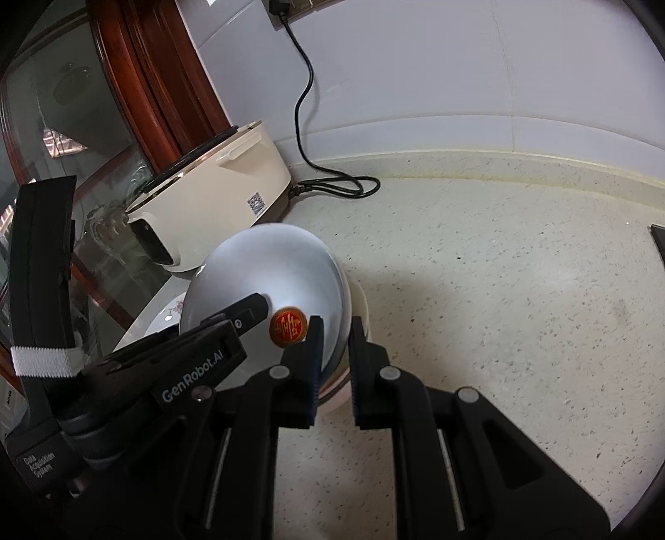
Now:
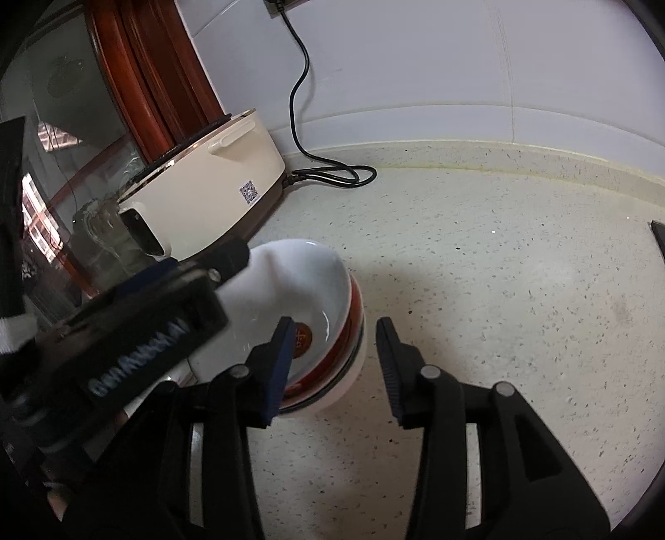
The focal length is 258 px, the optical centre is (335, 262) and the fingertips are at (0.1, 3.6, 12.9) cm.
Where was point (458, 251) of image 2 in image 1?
[459, 261]
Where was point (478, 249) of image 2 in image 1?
[479, 258]
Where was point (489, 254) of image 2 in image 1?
[489, 262]
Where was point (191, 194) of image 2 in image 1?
[200, 205]
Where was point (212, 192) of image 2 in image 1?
[221, 203]
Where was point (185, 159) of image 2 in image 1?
[194, 171]
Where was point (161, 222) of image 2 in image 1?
[170, 232]
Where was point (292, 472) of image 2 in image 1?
[300, 473]
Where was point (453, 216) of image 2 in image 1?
[455, 225]
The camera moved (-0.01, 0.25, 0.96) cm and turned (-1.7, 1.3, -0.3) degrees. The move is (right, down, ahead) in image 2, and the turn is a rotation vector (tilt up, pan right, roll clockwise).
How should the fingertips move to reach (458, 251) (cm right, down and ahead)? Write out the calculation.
In image 1: (459, 261)
Lens distortion: small
Without the rotation = (459, 261) rotated by (1.7, -1.3, 0.3) degrees = (452, 254)
Shift in x = 452 - 458 = -6 px, too small to triangulate
Depth: about 22.2 cm
Right of the camera: about 11.6 cm
Down from the camera: about -1.0 cm
Offset = (right, down, depth) - fingertips = (11.6, -1.0, 22.2) - (0.1, 3.6, 12.9) = (11.5, -4.6, 9.3) cm
Would closing now pinch that exact spot? no
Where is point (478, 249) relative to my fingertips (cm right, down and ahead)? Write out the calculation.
In image 1: (479, 258)
Lens distortion: too large to triangulate
Depth: about 21.5 cm
Right of the camera: about 13.5 cm
Down from the camera: about -1.2 cm
Offset = (right, down, depth) - fingertips = (13.5, -1.2, 21.5) - (0.1, 3.6, 12.9) = (13.4, -4.8, 8.6) cm
Would closing now pinch that exact spot? no
